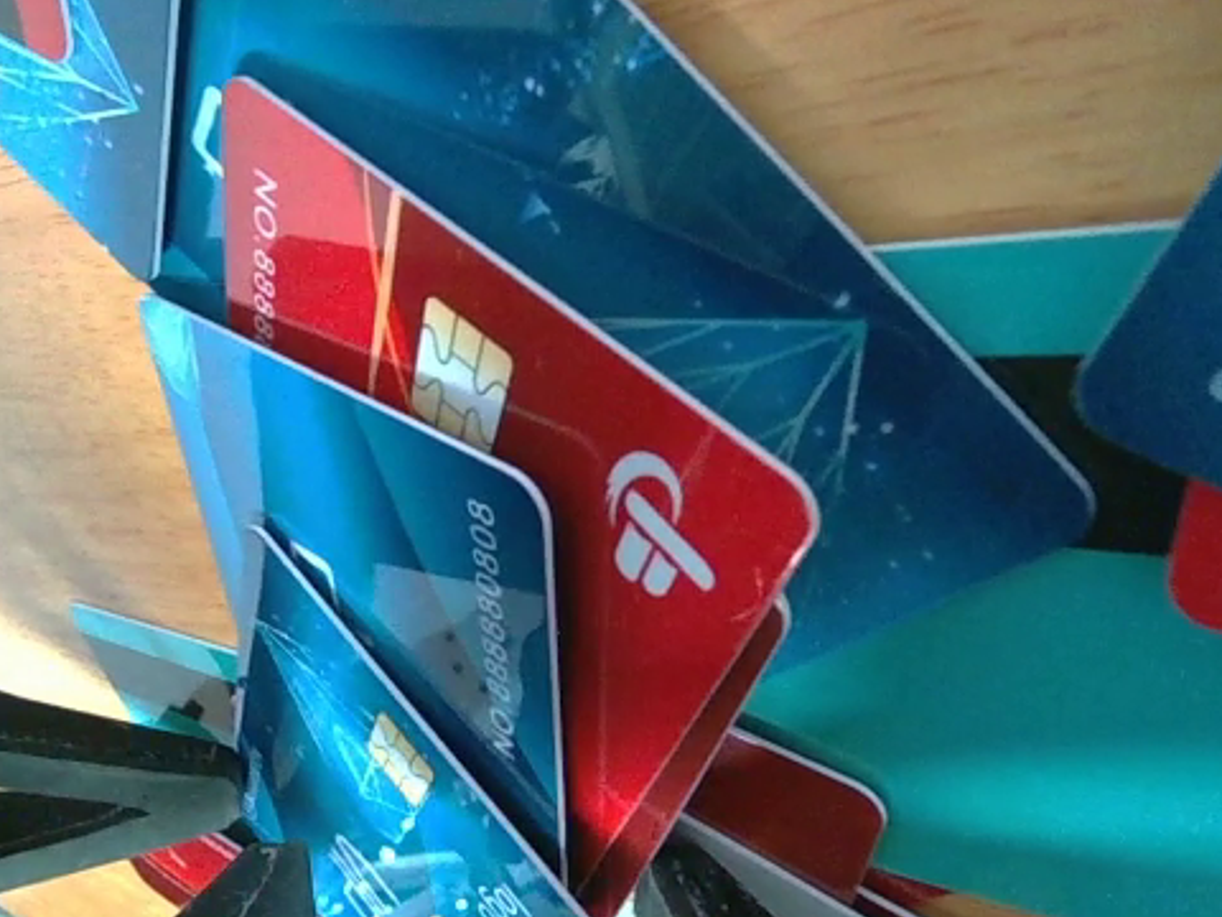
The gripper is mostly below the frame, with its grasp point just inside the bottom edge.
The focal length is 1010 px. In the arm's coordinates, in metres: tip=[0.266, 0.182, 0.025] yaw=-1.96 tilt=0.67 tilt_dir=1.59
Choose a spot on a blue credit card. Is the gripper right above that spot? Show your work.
Blue credit card: at (439, 897)
Where the gripper would land: (496, 868)
Gap right in the image ≈ -0.008 m
Gap up in the image ≈ -0.016 m
Image right, in the arm's axes = (cos(yaw), sin(yaw)) = (cos(-1.96), sin(-1.96)) = (-0.379, -0.925)
Image up, in the arm's axes = (-sin(yaw), cos(yaw)) = (0.925, -0.379)
Move = gap right × image right + gap up × image up = -0.008 × (-0.379, -0.925) + (-0.016) × (0.925, -0.379) = (-0.012, 0.013) m
New position = tip + move = (0.266, 0.182) + (-0.012, 0.013) = (0.254, 0.195) m
Distance to move = √((-0.012)² + 0.013²) = 0.018 m
Lined up (within 0.02 m)? 0.018 < 0.02, so yes
